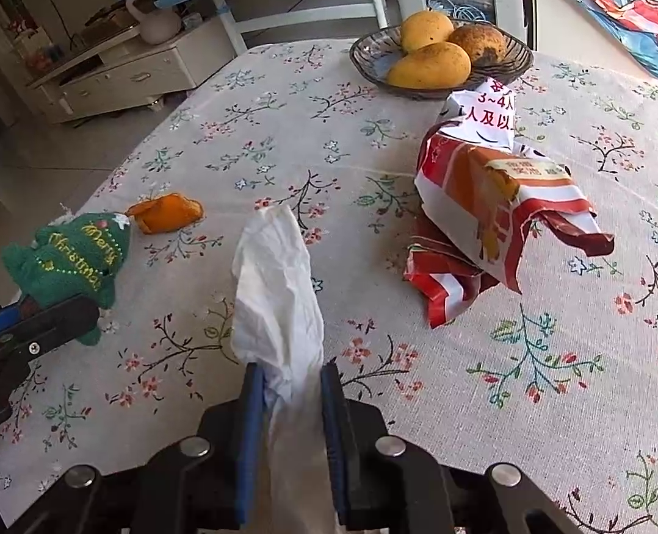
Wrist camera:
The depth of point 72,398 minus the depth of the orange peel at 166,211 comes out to -2.0 inches.
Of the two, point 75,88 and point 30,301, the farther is point 75,88.
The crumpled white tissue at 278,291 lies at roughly 4.6 inches from the camera.
